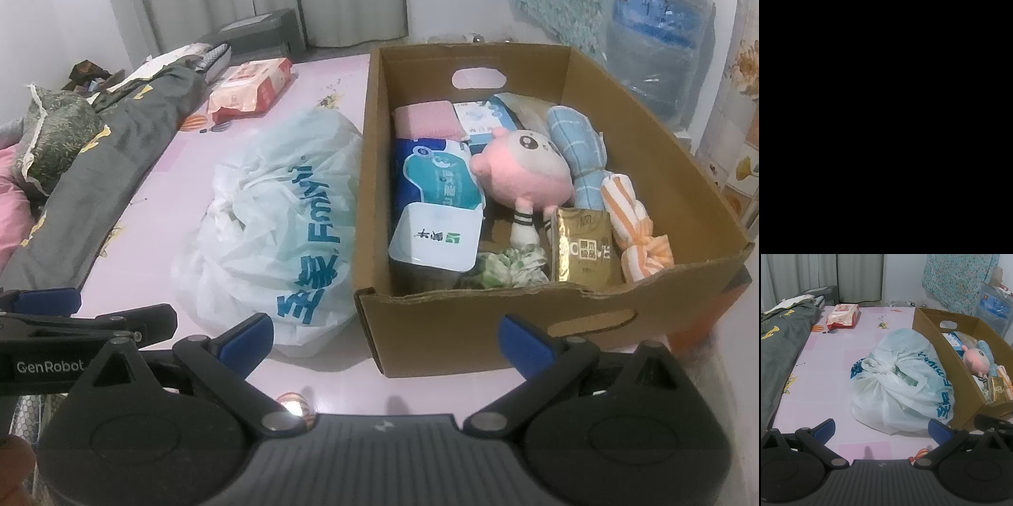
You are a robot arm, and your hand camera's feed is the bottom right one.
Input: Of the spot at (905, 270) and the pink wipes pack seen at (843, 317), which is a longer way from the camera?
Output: That would be the spot at (905, 270).
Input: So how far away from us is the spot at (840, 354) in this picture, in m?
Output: Approximately 0.406m.
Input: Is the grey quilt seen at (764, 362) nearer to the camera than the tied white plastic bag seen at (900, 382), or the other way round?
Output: The closer one is the tied white plastic bag.
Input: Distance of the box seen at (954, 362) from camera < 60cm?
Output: Yes
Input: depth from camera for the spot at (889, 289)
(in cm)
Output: Roughly 191.9cm from the viewpoint.
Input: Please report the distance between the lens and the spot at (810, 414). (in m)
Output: The camera is 0.266m from the spot at (810, 414).
